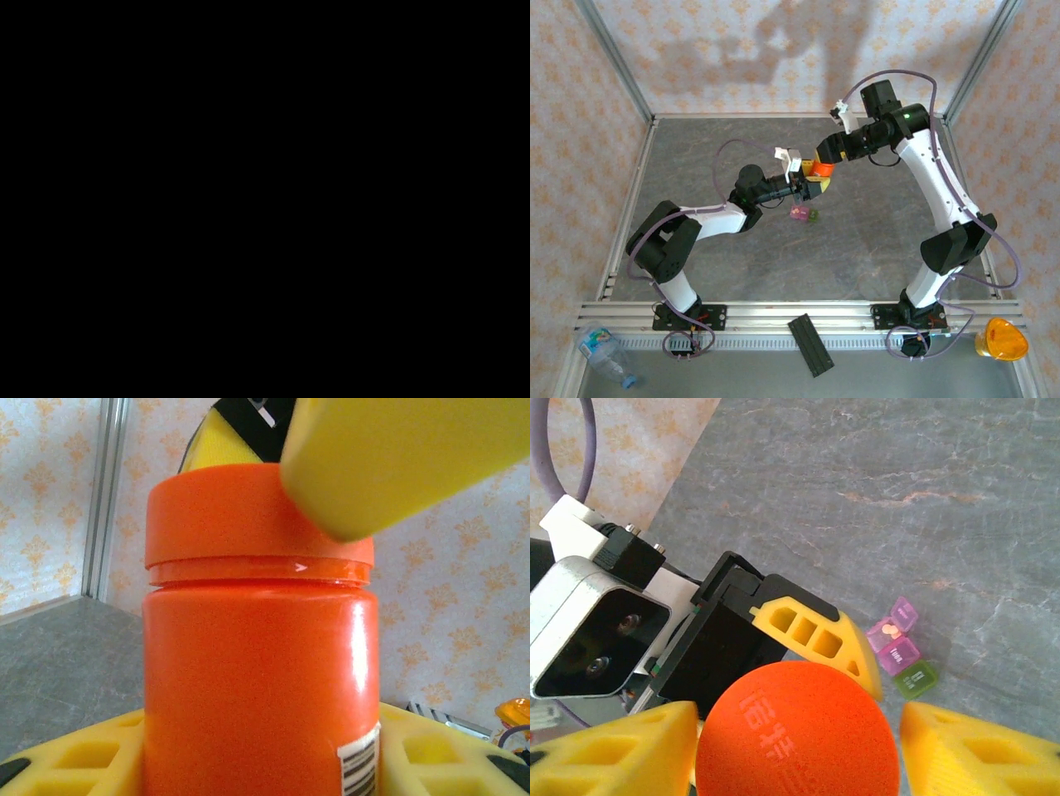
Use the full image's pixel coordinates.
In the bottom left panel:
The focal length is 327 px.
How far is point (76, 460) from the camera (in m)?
0.598
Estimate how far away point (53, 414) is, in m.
0.525
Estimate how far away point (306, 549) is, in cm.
5.5
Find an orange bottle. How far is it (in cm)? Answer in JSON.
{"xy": [258, 688], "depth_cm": 5.3}
